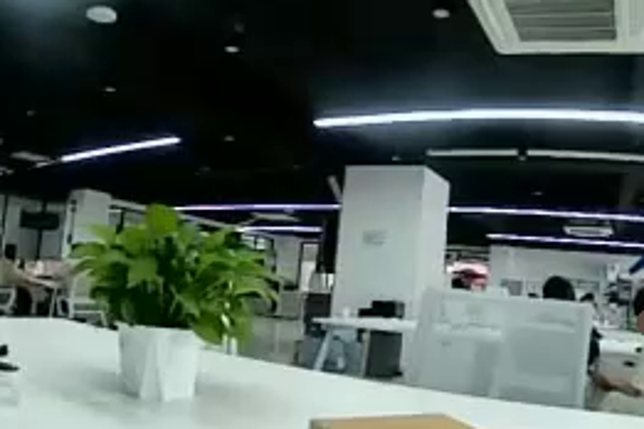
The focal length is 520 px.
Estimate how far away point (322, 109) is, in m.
4.313
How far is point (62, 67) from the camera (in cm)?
345.5
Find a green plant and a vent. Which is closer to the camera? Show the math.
Green plant: pixel (161, 272), depth ≈ 79.7 cm
Vent: pixel (536, 3), depth ≈ 222.8 cm
Comparison: 79.7 < 222.8
Closer: green plant
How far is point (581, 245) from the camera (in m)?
5.345
